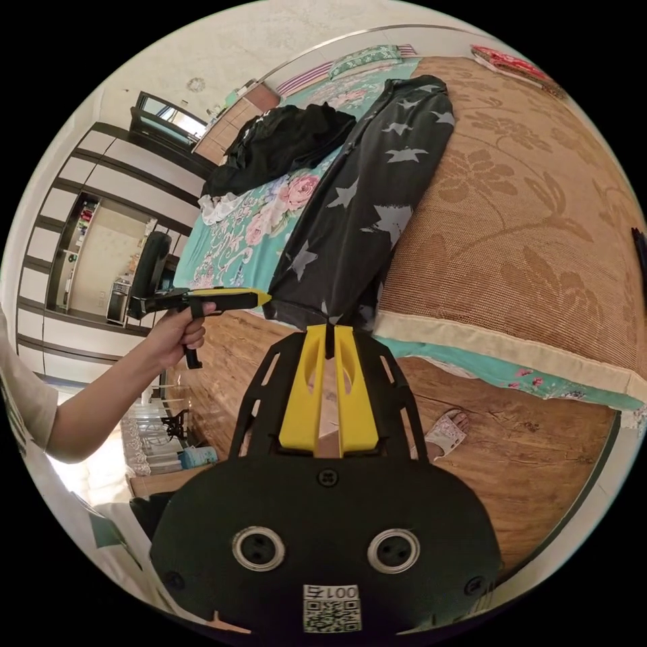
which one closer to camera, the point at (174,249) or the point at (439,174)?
The point at (439,174).
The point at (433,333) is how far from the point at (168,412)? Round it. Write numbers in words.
Three hundred sixty-one centimetres.
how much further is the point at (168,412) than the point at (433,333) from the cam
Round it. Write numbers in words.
Two hundred one centimetres.
